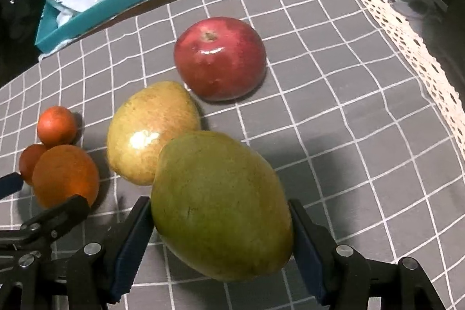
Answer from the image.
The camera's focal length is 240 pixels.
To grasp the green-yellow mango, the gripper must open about 5.5 cm.
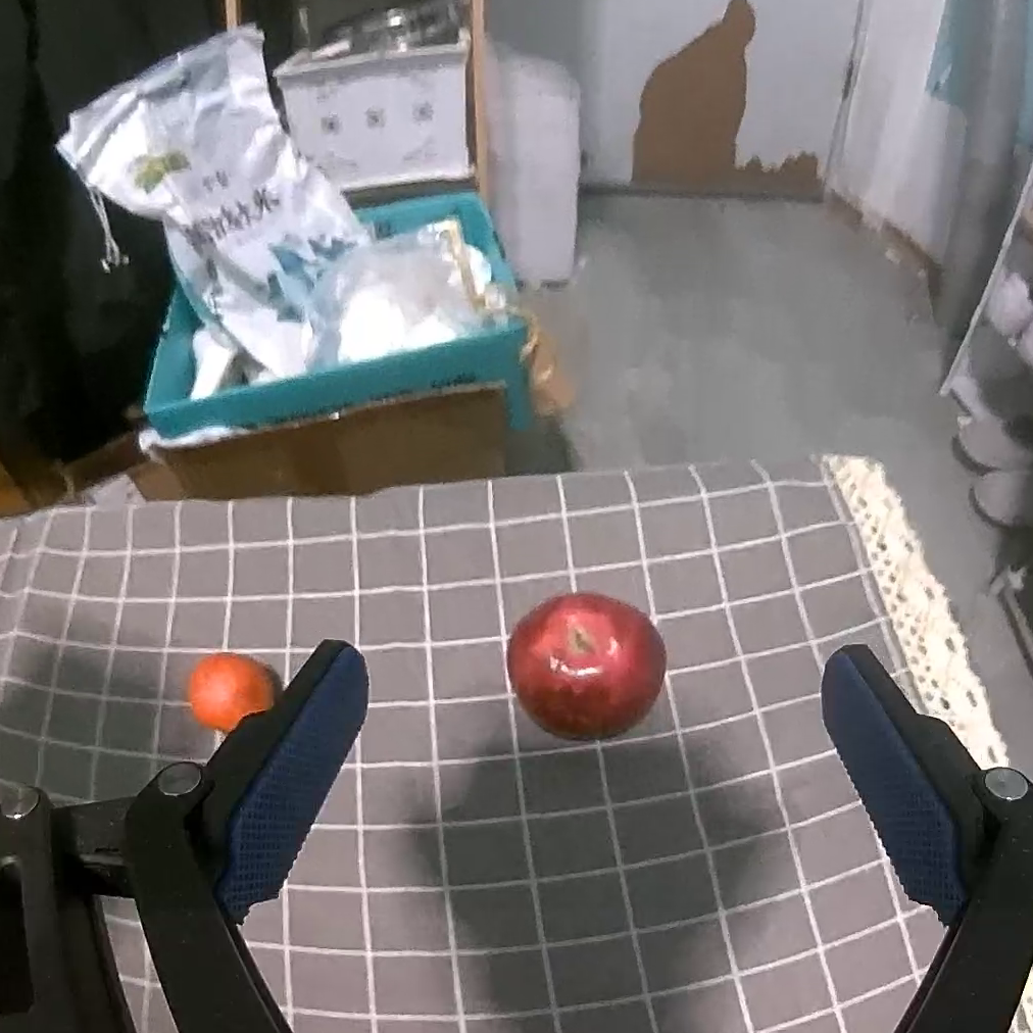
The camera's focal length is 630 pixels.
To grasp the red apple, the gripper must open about 7.1 cm.
